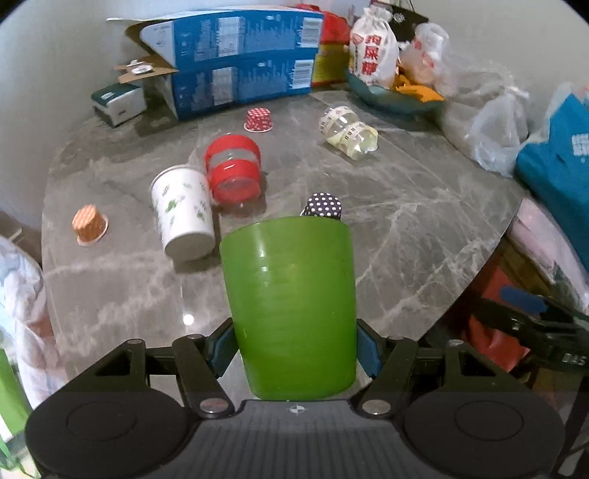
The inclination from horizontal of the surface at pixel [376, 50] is 63°.
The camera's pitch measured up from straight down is 38°.
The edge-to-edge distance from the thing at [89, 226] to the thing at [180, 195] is 0.084 meters.
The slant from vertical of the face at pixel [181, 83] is 4°.
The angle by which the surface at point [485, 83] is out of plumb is 35°.
